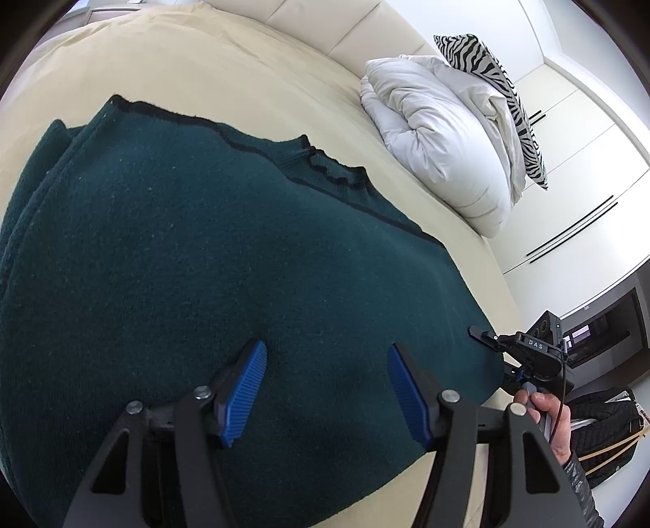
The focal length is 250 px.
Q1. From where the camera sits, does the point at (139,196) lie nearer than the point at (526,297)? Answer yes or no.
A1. yes

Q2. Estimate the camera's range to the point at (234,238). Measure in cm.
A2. 11.7

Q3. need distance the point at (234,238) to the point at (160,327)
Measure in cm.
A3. 5.7

